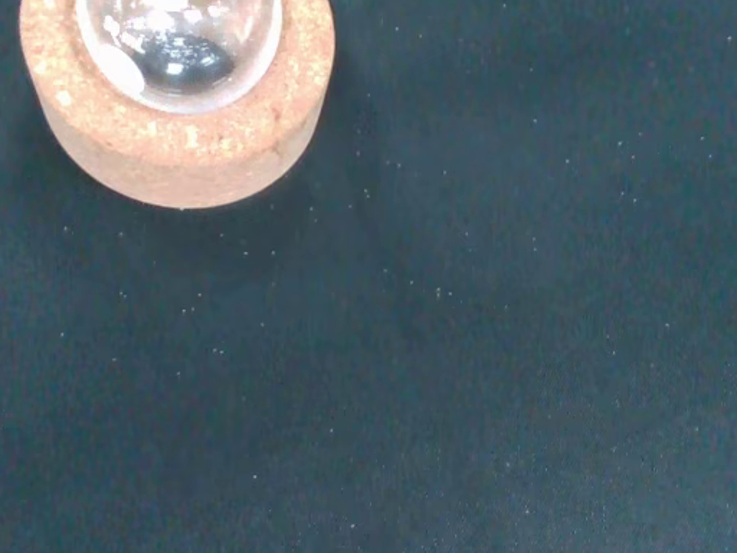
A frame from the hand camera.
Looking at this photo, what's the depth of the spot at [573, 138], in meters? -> 0.269 m
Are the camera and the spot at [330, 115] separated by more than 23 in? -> no
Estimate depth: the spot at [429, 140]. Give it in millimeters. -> 259 mm
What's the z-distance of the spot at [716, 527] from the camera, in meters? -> 0.239 m
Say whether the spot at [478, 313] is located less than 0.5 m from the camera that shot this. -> yes
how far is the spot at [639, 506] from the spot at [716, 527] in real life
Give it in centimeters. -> 2.2 cm
